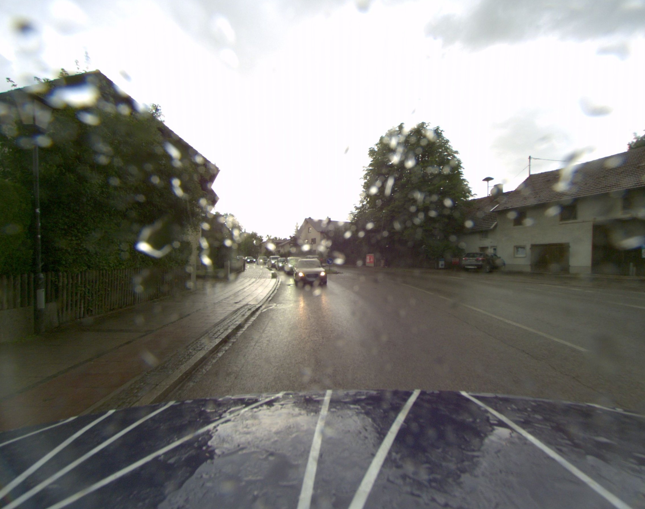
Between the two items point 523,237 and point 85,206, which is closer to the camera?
point 85,206

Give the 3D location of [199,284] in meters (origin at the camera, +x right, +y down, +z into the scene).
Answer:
(-6.81, 1.68, 14.69)

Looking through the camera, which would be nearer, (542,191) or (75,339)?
(75,339)

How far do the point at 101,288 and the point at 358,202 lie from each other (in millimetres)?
27374

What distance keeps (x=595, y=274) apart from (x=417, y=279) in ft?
39.0

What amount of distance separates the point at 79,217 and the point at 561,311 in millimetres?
11860

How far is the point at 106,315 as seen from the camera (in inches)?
249

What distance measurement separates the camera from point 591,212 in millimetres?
16947

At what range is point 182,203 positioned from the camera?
810 centimetres

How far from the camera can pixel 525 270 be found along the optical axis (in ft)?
67.4

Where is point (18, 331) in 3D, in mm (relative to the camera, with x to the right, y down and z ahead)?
(-5078, 1303, 4486)

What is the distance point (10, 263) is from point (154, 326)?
249 cm

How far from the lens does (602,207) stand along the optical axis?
54.1 feet

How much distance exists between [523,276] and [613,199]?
7.20m

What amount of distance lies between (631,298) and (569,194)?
13214 millimetres

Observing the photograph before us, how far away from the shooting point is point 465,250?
83.7 feet

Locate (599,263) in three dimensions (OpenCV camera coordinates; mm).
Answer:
(18149, 620, 16514)

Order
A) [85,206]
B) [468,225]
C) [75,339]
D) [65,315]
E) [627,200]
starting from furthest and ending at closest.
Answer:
[468,225] > [627,200] > [85,206] > [65,315] > [75,339]

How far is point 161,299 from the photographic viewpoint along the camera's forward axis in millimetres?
8691

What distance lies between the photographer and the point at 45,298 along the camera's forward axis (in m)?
4.96

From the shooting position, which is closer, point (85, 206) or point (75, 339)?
point (75, 339)

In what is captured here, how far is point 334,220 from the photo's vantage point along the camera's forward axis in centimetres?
6561

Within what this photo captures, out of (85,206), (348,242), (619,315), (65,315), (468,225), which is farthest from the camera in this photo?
(348,242)
